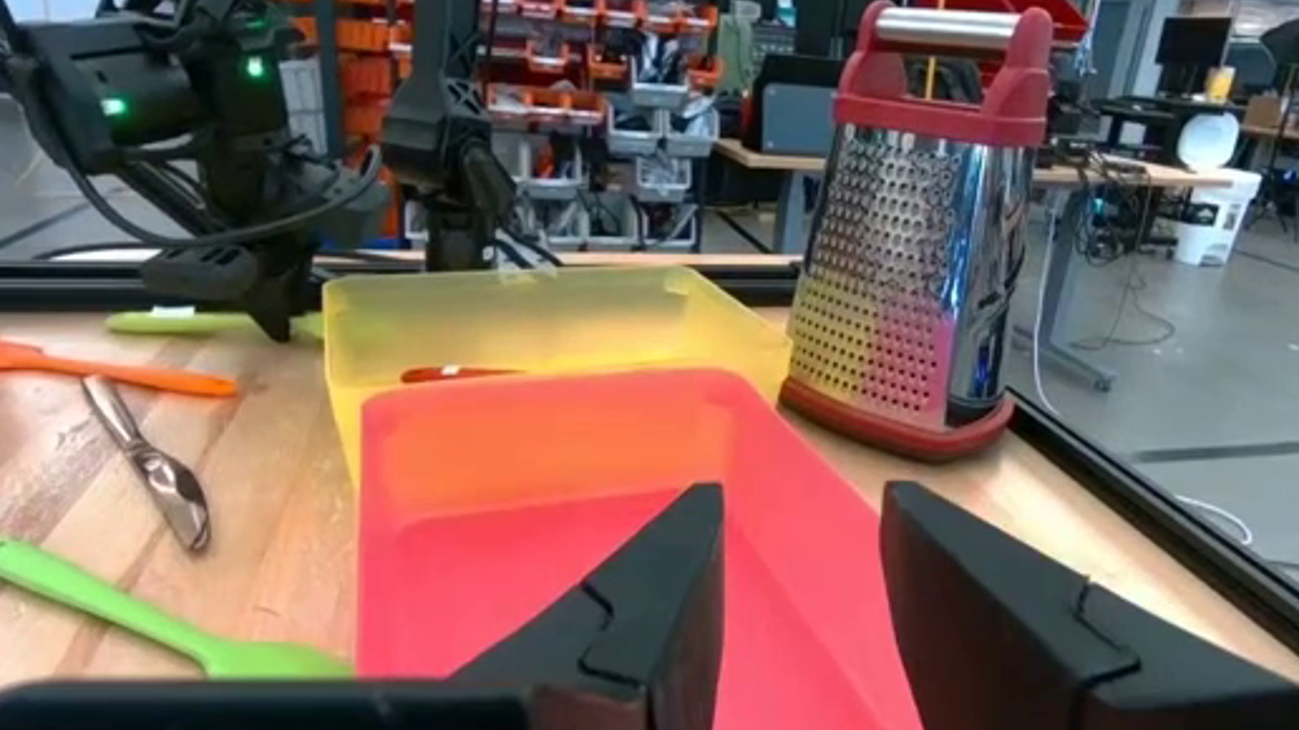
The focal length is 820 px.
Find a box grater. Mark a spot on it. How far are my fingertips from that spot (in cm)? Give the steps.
Where the fingertips would meet: at (802, 511), depth ≈ 10.9 cm
Box grater: at (915, 240), depth ≈ 48.2 cm
Ahead = object depth - fingertip depth = 48.2 - 10.9 = 37.3 cm
Right of the fingertips ≈ 10.3 cm
Down from the fingertips ≈ -9.6 cm
Distance = sqrt(ahead^2 + right^2 + down^2) = sqrt(37.3^2 + 10.3^2 + (-9.6)^2) = 39.9 cm
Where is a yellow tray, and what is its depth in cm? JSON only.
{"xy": [612, 318], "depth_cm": 60.4}
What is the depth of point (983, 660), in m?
0.074
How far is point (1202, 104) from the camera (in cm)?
423.6
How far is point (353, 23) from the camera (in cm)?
224.4
